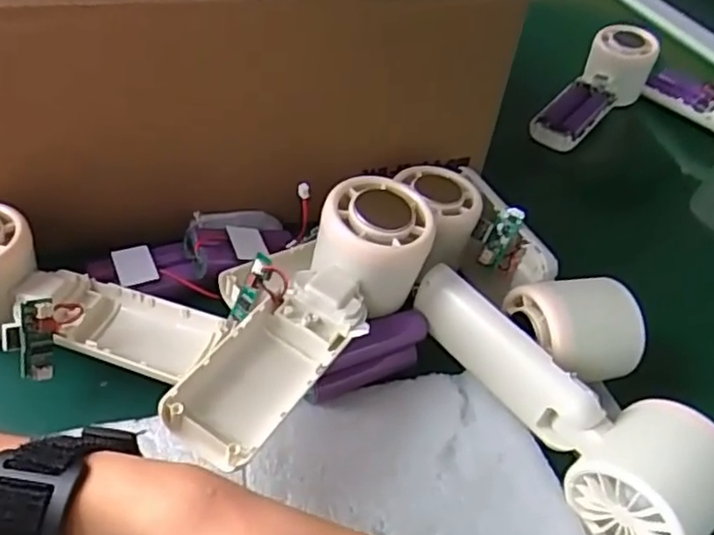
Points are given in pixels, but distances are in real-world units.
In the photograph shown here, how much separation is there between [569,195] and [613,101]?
0.126 meters

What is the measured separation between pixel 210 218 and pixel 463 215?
5.88 inches

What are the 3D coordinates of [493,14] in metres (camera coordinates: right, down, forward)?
(0.077, -0.142, 0.382)

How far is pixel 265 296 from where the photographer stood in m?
0.308

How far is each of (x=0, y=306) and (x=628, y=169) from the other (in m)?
0.583

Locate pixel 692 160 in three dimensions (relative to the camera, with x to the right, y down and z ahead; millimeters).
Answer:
(311, -99, 642)

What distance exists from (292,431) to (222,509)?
0.127 m

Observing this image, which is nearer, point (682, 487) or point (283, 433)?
point (682, 487)

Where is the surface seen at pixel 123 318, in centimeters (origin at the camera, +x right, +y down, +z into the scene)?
(-12.0, 2.6, 34.3)

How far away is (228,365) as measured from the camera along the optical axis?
0.291m

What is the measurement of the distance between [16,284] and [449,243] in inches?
9.36

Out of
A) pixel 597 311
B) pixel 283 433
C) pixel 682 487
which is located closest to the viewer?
pixel 682 487

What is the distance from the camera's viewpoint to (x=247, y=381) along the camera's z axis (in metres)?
0.293

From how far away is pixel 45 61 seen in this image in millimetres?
305

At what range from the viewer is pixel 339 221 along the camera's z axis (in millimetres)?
325

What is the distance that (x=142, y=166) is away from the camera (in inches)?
14.72

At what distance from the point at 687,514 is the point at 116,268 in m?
0.303

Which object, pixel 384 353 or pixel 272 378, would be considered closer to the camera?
pixel 272 378

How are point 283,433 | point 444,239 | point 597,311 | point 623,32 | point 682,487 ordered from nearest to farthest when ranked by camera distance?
point 682,487 → point 283,433 → point 597,311 → point 444,239 → point 623,32

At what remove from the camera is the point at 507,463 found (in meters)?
0.327

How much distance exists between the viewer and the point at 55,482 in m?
0.208

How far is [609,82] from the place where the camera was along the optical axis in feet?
2.021

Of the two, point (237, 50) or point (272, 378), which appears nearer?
point (272, 378)
